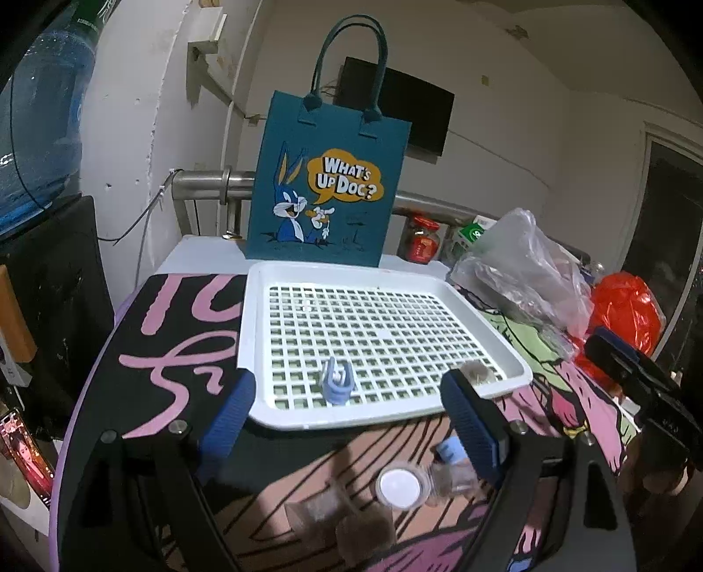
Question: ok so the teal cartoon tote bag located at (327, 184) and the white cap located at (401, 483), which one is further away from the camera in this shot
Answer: The teal cartoon tote bag

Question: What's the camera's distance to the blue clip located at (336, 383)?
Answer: 0.222 m

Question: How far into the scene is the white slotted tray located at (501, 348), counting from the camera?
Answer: 0.310 m

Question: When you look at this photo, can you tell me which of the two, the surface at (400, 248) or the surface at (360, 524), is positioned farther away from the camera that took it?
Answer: The surface at (400, 248)

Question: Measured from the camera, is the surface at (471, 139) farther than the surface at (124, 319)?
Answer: Yes

